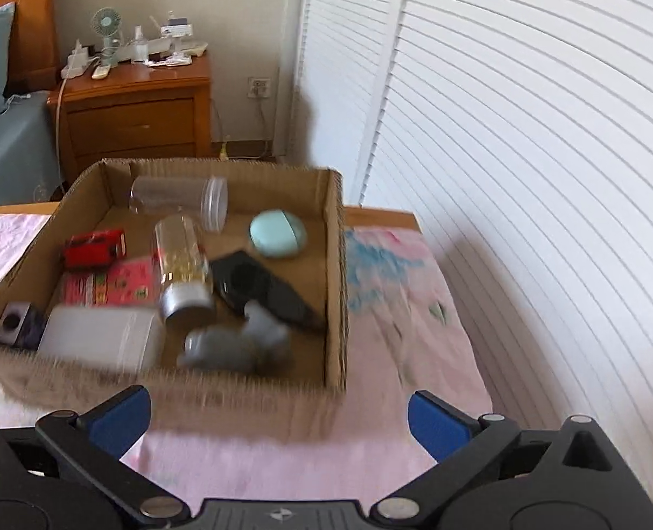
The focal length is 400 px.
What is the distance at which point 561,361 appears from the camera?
36.9 cm

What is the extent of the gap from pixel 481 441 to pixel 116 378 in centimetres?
19.1

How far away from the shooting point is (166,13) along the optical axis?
3.602 feet

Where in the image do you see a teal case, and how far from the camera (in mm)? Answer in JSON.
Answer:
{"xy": [276, 234], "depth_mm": 360}

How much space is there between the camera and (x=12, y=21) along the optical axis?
75.6cm

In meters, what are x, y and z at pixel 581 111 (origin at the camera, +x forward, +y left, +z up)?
(0.315, -0.252, 0.154)

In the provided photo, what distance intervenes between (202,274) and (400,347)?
0.559ft

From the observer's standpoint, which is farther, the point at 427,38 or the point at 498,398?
the point at 427,38

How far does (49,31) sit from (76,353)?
3.934 ft

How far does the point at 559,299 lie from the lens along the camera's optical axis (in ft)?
1.23

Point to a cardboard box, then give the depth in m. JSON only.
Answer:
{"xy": [337, 280], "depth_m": 0.280}

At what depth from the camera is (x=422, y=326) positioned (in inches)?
13.69

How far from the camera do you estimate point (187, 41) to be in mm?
1101

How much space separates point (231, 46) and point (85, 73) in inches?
20.86

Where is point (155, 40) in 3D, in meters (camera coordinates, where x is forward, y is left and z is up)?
(1.062, 0.520, 0.738)

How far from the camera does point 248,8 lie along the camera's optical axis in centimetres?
119.0

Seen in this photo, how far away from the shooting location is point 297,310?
29.5cm

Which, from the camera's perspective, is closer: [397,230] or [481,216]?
[397,230]

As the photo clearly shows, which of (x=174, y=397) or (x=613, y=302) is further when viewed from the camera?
(x=613, y=302)
